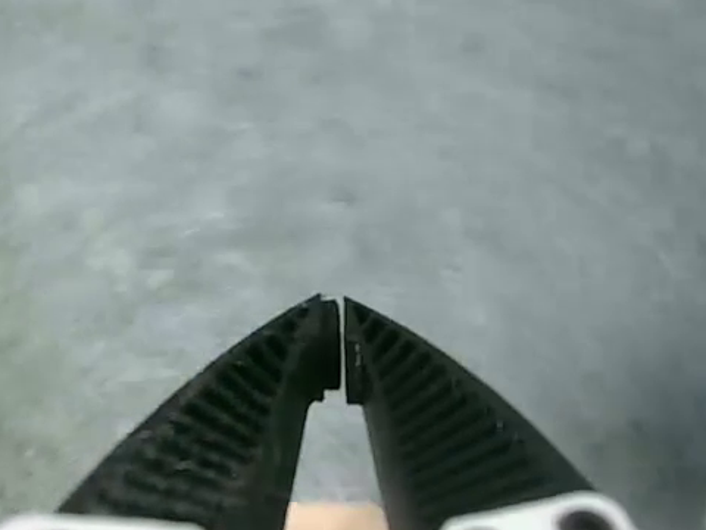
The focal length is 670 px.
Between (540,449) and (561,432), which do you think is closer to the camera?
(540,449)

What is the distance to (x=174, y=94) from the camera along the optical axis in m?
0.254

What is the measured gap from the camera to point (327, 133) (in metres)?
0.252

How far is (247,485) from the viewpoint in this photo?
0.088 m

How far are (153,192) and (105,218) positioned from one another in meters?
0.022

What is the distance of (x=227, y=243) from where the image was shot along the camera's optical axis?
0.260m

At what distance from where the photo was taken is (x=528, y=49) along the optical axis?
0.798 feet

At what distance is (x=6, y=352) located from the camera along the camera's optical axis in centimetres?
27.1

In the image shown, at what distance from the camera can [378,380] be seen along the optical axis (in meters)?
0.112

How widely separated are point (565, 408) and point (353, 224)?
4.27 inches

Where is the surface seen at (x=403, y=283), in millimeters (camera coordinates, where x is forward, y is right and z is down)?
(258, 20, 7)

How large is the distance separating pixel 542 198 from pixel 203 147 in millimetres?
130

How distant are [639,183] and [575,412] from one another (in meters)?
0.091

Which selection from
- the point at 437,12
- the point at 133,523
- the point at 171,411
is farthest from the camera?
the point at 437,12

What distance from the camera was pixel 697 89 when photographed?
24.1 cm

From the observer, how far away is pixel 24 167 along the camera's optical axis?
0.857 feet

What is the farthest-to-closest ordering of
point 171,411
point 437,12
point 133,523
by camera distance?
1. point 437,12
2. point 171,411
3. point 133,523

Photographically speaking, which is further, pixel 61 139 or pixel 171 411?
pixel 61 139

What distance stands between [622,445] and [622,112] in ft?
0.419

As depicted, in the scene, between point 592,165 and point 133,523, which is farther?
point 592,165

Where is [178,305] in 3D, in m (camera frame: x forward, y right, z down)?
(0.265, -0.068, 0.016)

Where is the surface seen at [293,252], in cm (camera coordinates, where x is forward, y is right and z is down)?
(25.9, -2.3, -0.5)
